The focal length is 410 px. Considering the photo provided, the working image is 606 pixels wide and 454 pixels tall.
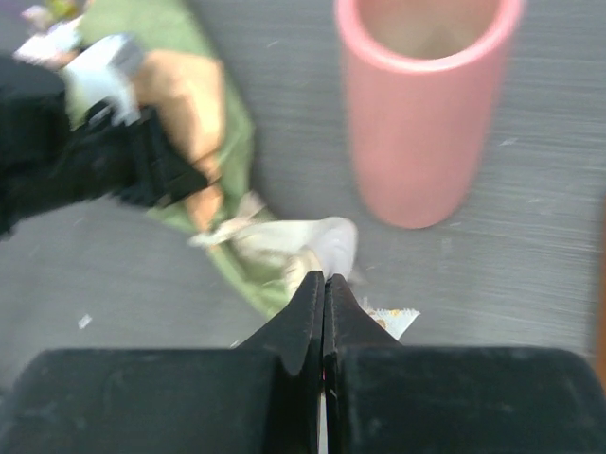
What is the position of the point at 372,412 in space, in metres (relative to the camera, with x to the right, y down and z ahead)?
(0.005, 0.014, 0.031)

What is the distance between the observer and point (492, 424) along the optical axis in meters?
0.029

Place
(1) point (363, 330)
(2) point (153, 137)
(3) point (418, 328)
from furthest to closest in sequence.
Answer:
(3) point (418, 328) > (2) point (153, 137) > (1) point (363, 330)

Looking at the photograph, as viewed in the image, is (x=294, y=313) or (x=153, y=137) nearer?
(x=294, y=313)

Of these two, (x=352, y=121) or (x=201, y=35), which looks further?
(x=201, y=35)

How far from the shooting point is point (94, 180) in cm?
35.5

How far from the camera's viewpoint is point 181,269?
0.494 metres

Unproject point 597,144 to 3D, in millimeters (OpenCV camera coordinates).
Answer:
(320, -90, 421)

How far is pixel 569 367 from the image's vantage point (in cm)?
3.1

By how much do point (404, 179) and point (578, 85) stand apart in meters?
0.294

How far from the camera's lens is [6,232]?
0.310m

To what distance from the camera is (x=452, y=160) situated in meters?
0.277

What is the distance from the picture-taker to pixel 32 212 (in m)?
0.324

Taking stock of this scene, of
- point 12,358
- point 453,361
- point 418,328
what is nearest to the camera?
point 453,361

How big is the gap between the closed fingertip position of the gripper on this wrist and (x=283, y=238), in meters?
0.313

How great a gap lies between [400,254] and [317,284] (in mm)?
333

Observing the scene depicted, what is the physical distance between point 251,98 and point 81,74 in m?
0.207

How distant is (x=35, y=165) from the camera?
0.308 metres

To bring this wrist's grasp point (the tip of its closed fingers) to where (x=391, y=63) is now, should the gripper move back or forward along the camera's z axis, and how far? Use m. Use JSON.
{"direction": "forward", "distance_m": 0.044}

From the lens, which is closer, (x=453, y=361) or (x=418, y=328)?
(x=453, y=361)

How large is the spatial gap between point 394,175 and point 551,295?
0.758 feet

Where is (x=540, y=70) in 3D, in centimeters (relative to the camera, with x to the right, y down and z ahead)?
(27.4, -18.1, 45.4)

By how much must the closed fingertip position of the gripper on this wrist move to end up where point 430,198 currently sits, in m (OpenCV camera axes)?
(0.101, -0.044, 0.193)

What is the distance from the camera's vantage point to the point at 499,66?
212mm

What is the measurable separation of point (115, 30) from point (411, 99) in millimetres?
402

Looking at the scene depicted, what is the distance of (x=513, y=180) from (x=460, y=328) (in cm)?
17.2

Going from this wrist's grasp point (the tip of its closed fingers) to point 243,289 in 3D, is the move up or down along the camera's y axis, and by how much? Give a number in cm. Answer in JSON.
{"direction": "down", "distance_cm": 4.7}
